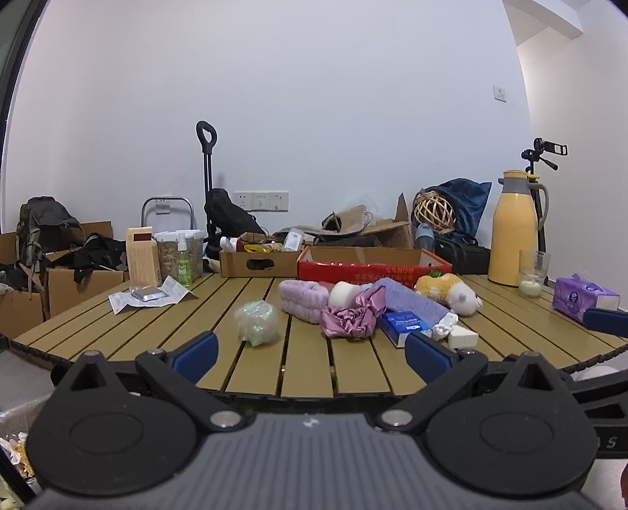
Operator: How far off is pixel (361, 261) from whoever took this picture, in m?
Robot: Maybe 0.801m.
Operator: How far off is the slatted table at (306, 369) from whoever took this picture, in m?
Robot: Maybe 0.326m.
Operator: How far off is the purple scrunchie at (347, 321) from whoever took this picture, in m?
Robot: Maybe 0.393m.
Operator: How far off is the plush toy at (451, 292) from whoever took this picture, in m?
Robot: Maybe 0.497m.
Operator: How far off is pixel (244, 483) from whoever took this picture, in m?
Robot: Maybe 0.039m.
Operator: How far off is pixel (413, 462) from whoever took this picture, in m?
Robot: Maybe 0.044m.
